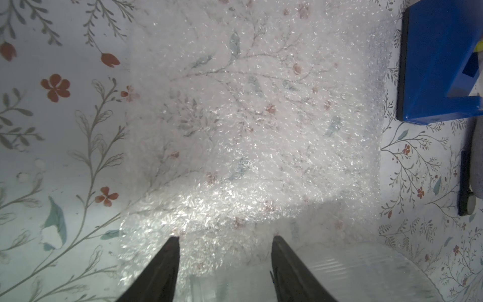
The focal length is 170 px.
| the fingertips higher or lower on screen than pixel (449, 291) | higher |
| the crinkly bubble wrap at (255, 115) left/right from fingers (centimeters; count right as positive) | 2.3 |
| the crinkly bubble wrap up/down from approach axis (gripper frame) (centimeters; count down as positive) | -4.2 |
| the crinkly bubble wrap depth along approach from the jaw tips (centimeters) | 9.7 |
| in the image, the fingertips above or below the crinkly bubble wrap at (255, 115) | below |
